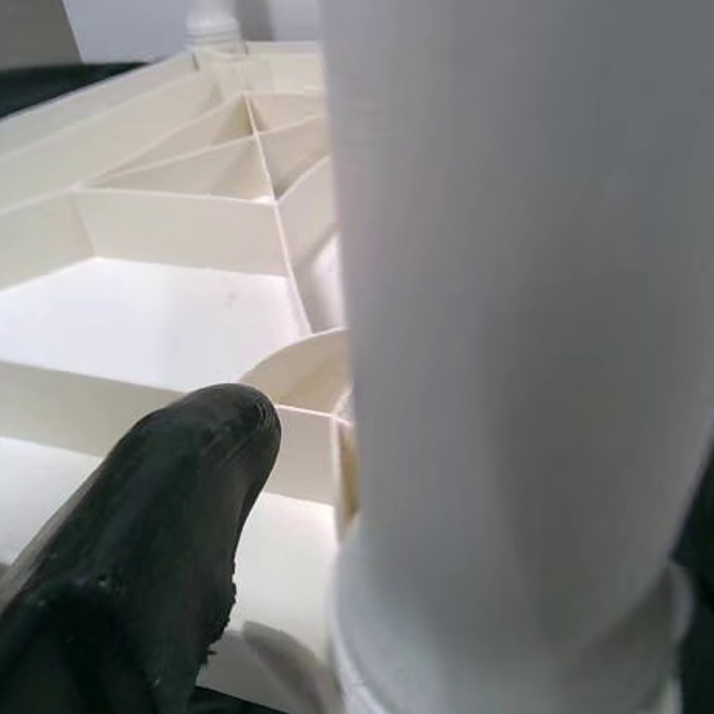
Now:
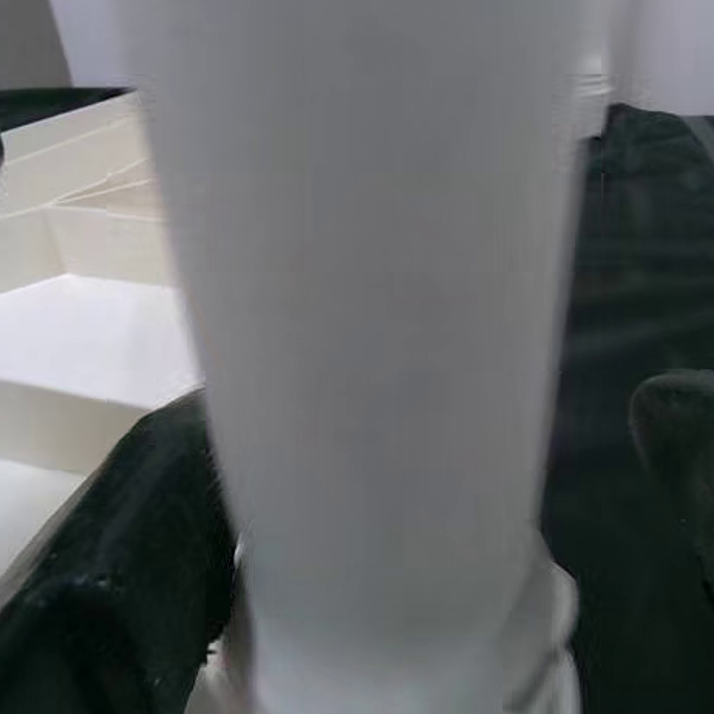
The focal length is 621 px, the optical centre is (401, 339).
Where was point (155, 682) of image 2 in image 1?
on the gripper
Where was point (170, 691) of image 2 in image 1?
on the gripper
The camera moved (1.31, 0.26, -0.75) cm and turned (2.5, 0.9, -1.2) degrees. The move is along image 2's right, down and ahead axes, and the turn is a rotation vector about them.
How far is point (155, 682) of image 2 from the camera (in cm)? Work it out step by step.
Same point in image 1: it moves with the camera, so can't triangulate
Depth by eye ≈ 6.1 cm
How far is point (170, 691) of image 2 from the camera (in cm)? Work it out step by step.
Same point in image 1: it moves with the camera, so can't triangulate
Depth by eye ≈ 6.3 cm
